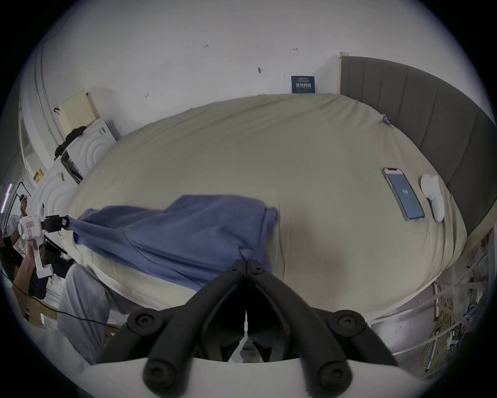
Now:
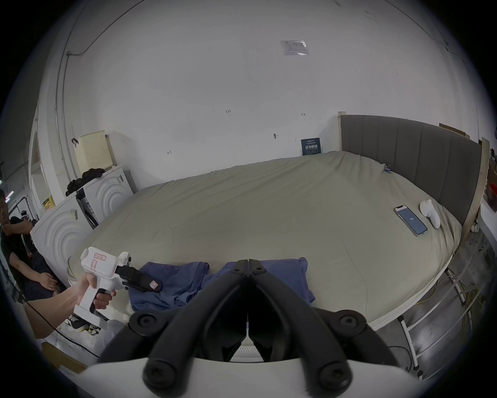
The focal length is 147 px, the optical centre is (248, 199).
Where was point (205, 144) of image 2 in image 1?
[182, 82]
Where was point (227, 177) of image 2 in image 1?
[195, 114]
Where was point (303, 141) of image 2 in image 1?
[293, 77]
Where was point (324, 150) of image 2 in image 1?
[318, 90]
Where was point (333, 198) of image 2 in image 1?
[297, 137]
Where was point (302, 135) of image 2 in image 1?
[294, 72]
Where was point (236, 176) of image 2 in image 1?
[205, 112]
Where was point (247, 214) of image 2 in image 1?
[188, 152]
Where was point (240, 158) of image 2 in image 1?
[219, 94]
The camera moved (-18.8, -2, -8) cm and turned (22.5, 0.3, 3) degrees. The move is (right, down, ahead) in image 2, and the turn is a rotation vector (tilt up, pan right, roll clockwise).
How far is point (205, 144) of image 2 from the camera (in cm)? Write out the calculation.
In image 1: (182, 82)
Lens distortion: too large to triangulate
Estimated depth ≈ 119.8 cm
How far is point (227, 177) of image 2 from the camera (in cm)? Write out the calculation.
In image 1: (195, 114)
Lens distortion: too large to triangulate
Estimated depth ≈ 93.2 cm
